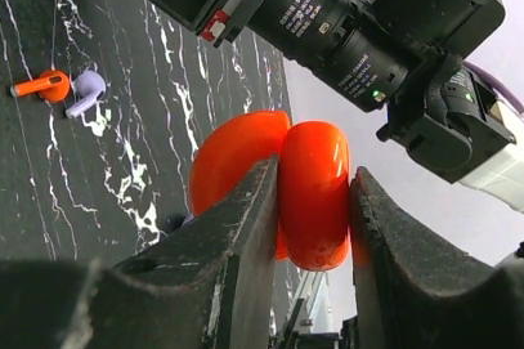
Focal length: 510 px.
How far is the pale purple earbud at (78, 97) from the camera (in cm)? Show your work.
Actual size ≈ 2.7 cm
Endpoints: (65, 111), (100, 76)
Size in pixels = √((100 - 65)² + (111 - 76)²) = 49 px
Distance from the camera = focal length × actual size / size in pixels = 510 × 2.7 / 49 = 28.1 cm
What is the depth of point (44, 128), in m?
0.261
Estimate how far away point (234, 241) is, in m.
0.088
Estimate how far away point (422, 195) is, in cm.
86.5
